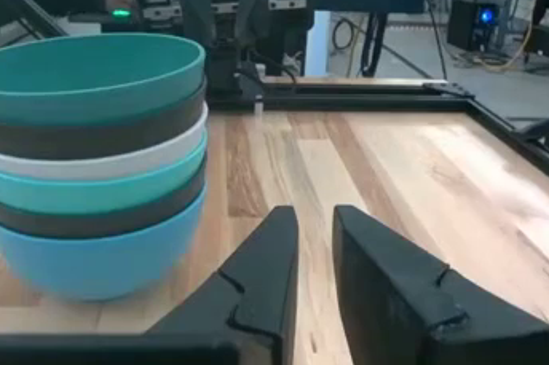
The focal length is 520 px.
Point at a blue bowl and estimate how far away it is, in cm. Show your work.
Position in the image: (96, 268)
Endpoints: (3, 258), (190, 239)
Apparent size = √((190 − 3)² + (258 − 239)²) = 188 px
Real size ≈ 11.3 cm
Depth = focal length × real size ÷ apparent size = 520 × 11.3 ÷ 188 = 31.3 cm
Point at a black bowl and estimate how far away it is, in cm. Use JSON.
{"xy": [43, 142], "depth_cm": 26.7}
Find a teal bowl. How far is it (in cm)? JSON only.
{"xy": [29, 74], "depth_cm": 36.1}
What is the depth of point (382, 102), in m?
0.767
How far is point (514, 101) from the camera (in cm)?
389.0
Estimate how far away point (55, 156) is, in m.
0.270
